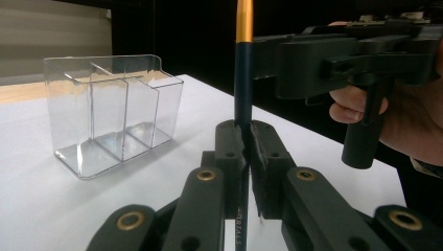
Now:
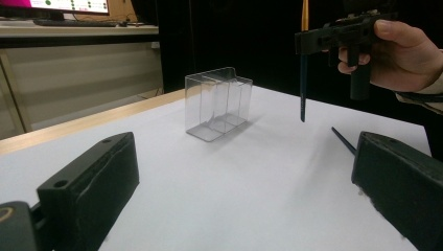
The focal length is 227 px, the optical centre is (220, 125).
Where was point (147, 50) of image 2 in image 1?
[101, 19]
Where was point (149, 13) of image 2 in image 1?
out of view
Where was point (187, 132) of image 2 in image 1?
[56, 154]
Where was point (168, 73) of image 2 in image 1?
[119, 51]
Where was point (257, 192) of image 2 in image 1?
out of view
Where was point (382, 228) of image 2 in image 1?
out of view
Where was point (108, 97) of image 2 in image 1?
[40, 67]
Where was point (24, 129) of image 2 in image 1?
out of view
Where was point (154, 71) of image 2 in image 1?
[106, 45]
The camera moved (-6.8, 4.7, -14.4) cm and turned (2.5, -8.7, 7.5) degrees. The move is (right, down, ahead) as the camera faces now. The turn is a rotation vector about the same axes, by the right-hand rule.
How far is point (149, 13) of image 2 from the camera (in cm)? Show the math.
In image 1: out of view, so can't triangulate
Depth ~ 193.0 cm
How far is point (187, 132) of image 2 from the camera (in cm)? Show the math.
In image 1: (56, 154)
Lens distortion: small
With the camera's turn undone = (56, 154) rotated by (-2.5, 8.7, -7.5) degrees = (108, 178)
Disparity in x = 108 - 187 = -79 px
Pixels from centre = 108 - 220 = -112 px
Depth = (focal length * move right - pixels from centre * move ahead) / disparity = (227 * (-6.8) - (-112) * (-14.4)) / (-79) = (-1543.6 - 1612.8) / (-79) = -3156.4 / (-79) = 40.0 cm
